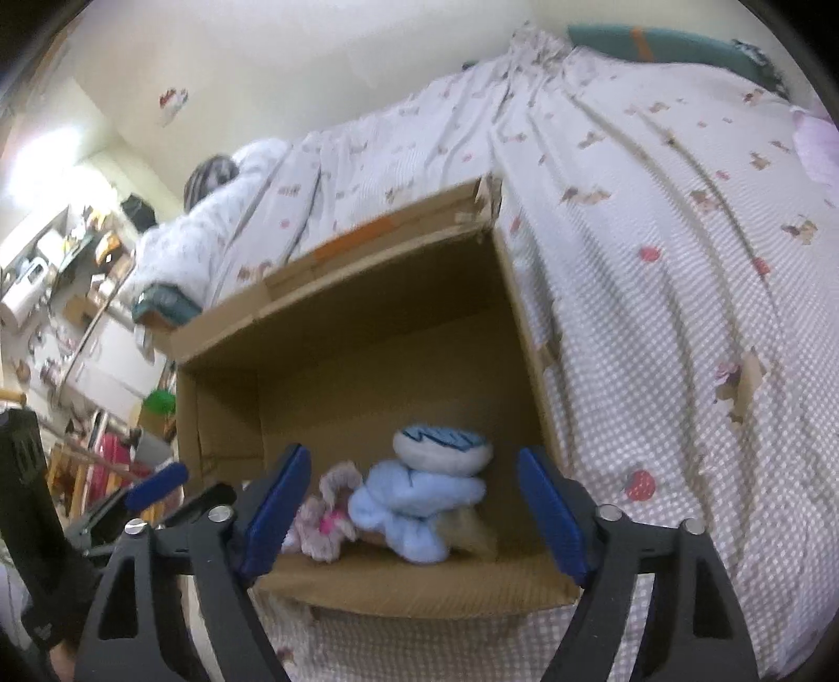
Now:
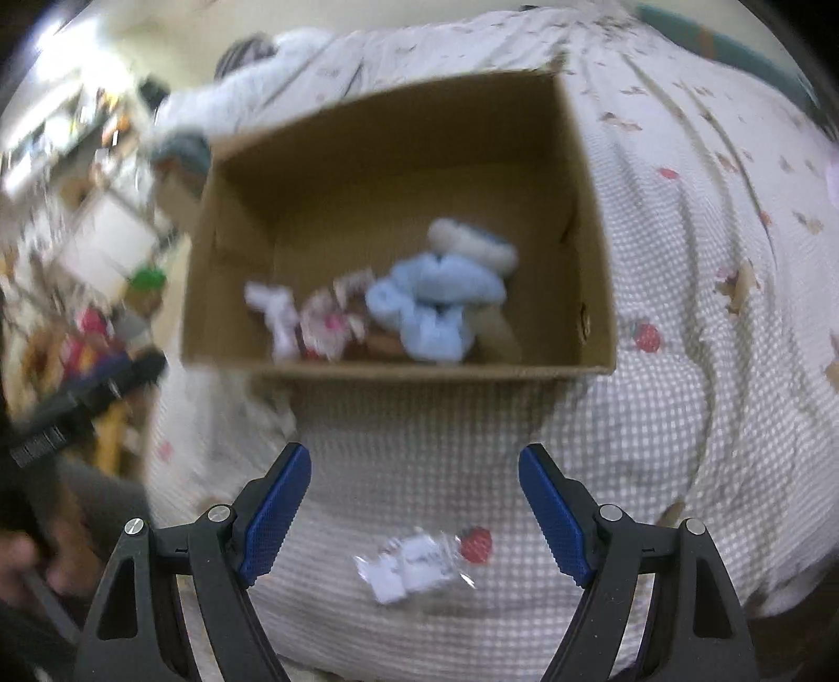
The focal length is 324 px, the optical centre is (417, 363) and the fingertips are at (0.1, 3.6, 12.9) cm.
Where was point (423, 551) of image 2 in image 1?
out of view
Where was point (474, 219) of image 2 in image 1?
[444, 407]
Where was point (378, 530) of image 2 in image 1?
out of view
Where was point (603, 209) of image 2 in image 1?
[580, 336]
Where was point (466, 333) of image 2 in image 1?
[442, 545]
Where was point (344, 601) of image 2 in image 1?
out of view
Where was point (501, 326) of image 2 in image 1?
[475, 531]
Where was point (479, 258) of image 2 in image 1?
[448, 471]
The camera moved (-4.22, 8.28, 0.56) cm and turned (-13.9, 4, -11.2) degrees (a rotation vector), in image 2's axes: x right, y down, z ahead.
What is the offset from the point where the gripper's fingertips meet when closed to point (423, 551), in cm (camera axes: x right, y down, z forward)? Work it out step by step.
Match in image 1: out of view, so can't triangulate
Estimated depth ≈ 17.5 cm
Right of the camera ≈ 0.4 cm
Down from the camera ≈ 11.6 cm
Offset = (right, down, depth) − fingertips = (0.4, 11.6, 17.5) − (0.1, 3.6, 12.9) = (0.3, 8.0, 4.6) cm
Would closing now pinch that exact spot? no
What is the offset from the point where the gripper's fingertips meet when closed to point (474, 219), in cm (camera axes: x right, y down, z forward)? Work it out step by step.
Match in image 1: (444, 407)
Lens distortion: too large to triangulate
Estimated depth ≈ 23.5 cm
Right of the camera ≈ 4.5 cm
Down from the camera ≈ -11.4 cm
Offset = (right, down, depth) − fingertips = (4.5, -11.4, 23.5) − (0.1, 3.6, 12.9) = (4.4, -15.0, 10.6) cm
Would closing now pinch that exact spot? no
